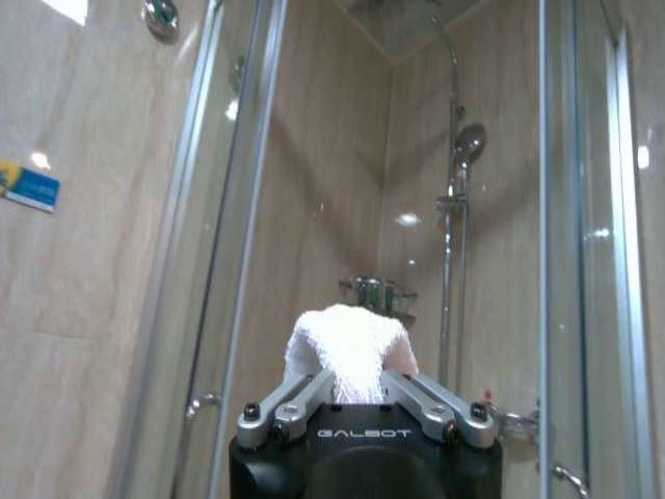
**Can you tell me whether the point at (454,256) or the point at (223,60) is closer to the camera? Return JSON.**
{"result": "point at (223,60)"}

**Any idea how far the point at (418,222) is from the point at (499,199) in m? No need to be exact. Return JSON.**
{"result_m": 0.32}

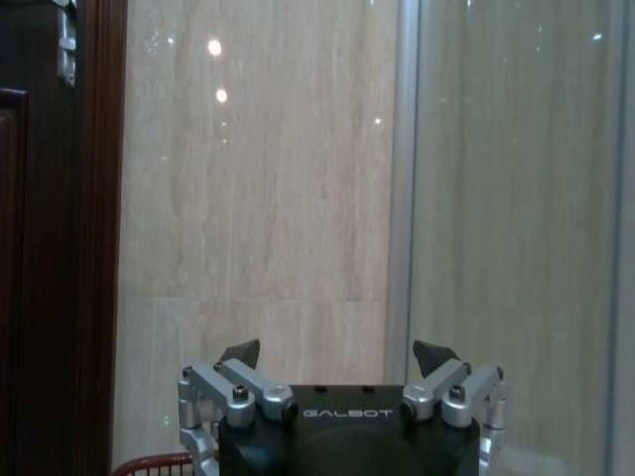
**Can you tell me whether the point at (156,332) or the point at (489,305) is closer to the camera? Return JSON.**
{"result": "point at (489,305)"}

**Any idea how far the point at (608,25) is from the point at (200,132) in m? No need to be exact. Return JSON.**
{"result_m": 0.57}

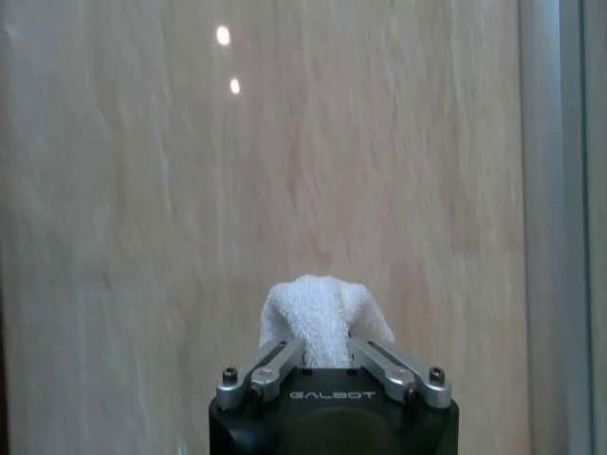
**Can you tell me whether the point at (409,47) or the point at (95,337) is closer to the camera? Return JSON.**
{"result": "point at (95,337)"}

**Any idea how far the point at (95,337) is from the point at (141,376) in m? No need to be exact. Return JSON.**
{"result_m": 0.05}

